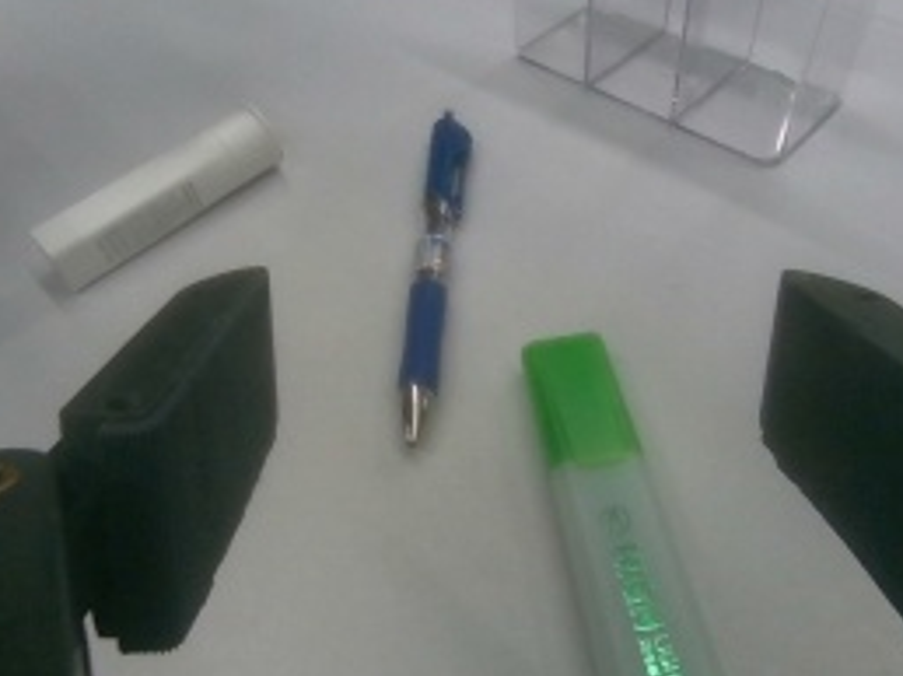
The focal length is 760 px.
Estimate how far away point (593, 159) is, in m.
0.29
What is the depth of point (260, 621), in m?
0.18
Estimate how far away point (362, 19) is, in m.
0.37
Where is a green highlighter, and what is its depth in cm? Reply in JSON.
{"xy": [621, 527], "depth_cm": 17.4}
